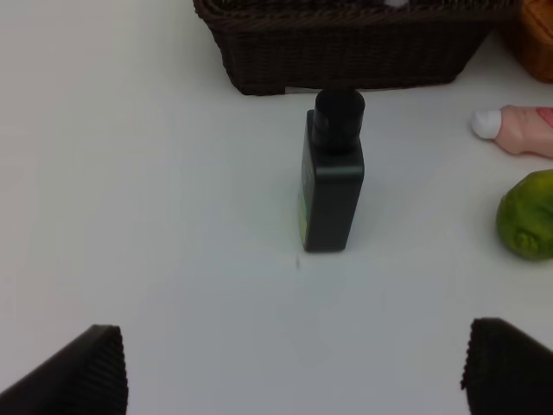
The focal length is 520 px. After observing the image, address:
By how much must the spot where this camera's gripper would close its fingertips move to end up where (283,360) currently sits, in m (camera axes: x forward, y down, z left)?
(0.247, 0.076, 0.001)

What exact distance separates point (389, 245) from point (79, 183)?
0.269m

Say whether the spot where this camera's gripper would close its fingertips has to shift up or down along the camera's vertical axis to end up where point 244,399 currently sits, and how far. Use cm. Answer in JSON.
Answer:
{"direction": "down", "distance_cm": 9.6}

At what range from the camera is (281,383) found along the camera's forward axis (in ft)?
1.187

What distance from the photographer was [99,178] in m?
0.458

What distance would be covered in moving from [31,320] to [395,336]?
0.263 m

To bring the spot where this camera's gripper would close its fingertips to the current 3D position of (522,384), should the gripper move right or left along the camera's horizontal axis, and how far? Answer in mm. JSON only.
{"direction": "right", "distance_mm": 41}

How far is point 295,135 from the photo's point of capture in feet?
1.649

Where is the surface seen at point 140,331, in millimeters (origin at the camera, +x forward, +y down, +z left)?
(378, 86, 101)

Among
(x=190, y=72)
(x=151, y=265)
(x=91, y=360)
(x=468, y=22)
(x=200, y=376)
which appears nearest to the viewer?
(x=91, y=360)

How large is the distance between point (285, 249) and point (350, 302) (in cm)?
6.7

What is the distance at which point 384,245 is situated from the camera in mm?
434

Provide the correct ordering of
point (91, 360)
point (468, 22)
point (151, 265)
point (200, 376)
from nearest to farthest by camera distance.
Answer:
point (91, 360) < point (200, 376) < point (151, 265) < point (468, 22)

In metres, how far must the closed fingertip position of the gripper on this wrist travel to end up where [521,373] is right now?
0.049

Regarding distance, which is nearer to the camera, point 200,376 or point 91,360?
point 91,360

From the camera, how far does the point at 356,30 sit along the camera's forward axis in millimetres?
469

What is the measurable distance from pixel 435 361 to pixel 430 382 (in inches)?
0.63

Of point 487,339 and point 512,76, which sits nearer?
point 487,339

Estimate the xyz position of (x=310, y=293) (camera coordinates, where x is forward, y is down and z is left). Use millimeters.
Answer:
(404, 63, -23)

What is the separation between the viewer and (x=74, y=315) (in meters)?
0.383

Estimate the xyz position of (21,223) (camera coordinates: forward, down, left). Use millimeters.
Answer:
(426, 10, 209)

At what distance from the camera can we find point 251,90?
20.57 inches

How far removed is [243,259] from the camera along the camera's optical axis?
419 mm

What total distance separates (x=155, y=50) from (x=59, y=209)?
0.714 ft

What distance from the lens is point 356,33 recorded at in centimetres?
47.1

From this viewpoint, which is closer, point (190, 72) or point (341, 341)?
point (341, 341)

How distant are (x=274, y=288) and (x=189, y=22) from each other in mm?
347
